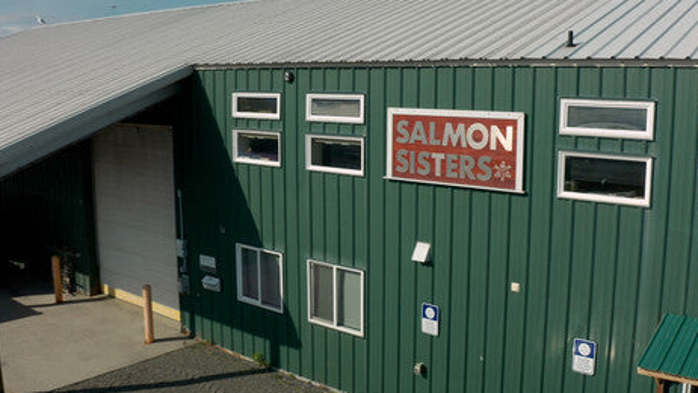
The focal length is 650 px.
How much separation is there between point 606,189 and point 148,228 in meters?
10.0

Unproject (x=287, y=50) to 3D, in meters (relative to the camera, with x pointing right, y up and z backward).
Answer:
(-1.09, 2.59, -11.57)

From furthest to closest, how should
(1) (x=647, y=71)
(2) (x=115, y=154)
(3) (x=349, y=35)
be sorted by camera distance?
(2) (x=115, y=154)
(3) (x=349, y=35)
(1) (x=647, y=71)

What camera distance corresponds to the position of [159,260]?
1450cm

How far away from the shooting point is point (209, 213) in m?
12.6

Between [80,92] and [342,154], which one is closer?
[342,154]

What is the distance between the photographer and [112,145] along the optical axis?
1516cm

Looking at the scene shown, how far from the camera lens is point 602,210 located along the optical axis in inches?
316

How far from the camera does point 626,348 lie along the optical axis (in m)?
8.05

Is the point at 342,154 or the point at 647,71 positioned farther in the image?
the point at 342,154

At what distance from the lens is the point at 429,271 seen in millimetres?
9679

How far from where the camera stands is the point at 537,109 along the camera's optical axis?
27.2 feet

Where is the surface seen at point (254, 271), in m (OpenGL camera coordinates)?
(-1.73, -1.37, -12.06)

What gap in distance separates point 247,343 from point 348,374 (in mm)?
2452

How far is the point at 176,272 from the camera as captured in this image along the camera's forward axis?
557 inches

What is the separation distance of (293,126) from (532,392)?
541 centimetres

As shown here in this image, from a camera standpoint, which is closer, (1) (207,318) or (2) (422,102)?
(2) (422,102)

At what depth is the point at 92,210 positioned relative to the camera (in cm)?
1605

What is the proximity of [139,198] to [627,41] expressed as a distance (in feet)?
34.7

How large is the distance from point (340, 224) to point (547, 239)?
3.41 m

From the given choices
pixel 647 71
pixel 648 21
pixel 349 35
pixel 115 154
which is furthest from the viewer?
pixel 115 154

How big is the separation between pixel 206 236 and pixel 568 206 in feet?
23.5

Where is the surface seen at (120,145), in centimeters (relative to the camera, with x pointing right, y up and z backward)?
(-521, 115, -1489)
